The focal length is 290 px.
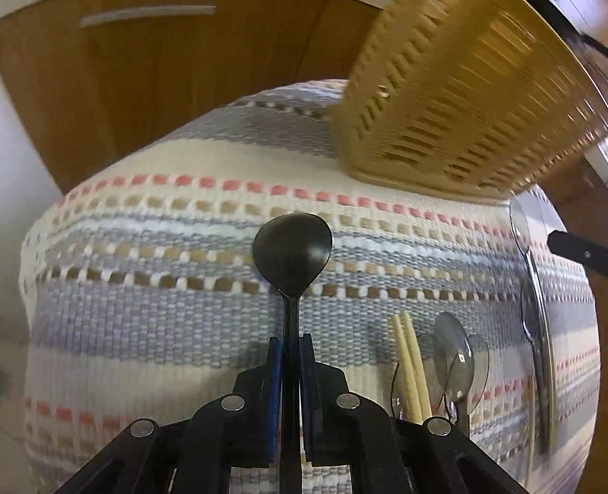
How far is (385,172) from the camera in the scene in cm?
17.7

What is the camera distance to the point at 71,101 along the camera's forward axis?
0.256m

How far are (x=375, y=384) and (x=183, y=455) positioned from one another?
4.31 inches

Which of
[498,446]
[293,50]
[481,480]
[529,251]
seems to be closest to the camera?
[481,480]

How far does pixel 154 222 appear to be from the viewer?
0.438 feet

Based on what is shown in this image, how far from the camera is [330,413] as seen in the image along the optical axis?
0.069 m

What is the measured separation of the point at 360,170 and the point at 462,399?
0.503 ft

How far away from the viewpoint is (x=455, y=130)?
0.136 m

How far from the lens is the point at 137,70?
0.253 meters

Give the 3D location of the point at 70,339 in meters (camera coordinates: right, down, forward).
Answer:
(-0.110, 0.041, 0.100)

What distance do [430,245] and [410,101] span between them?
94 mm

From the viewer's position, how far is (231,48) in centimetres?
25.8

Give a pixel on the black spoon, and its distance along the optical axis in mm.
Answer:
(292, 254), 138 mm

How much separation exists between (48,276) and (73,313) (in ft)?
0.088

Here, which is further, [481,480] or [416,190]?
[416,190]

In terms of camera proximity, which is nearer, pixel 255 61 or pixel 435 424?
pixel 435 424

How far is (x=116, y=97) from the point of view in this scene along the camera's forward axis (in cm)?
27.9

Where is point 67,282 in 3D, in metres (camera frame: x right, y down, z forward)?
(-0.116, 0.014, 0.108)
